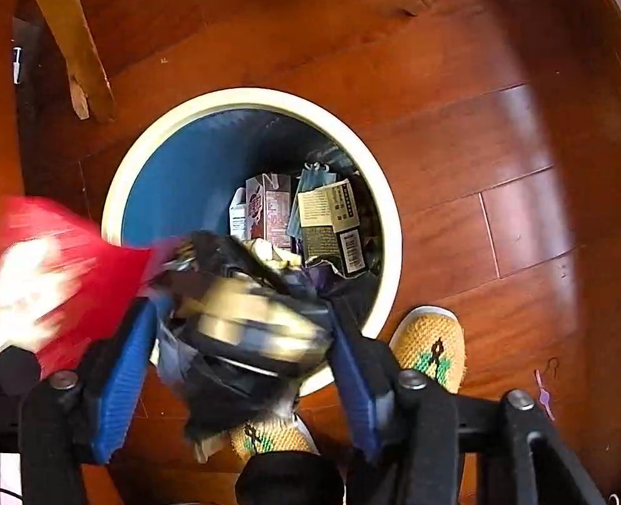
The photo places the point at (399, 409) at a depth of 7.8 centimeters.
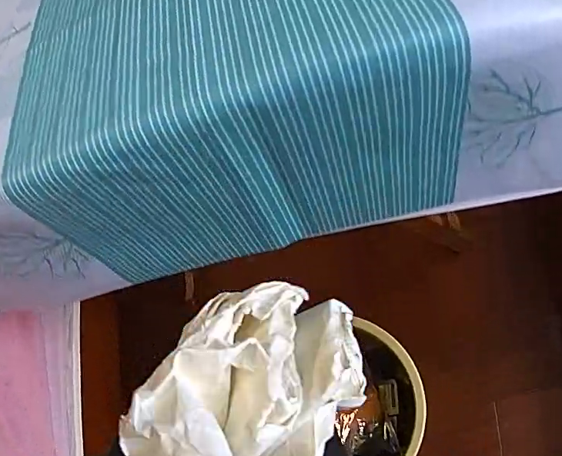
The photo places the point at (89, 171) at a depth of 21.0 centimeters.
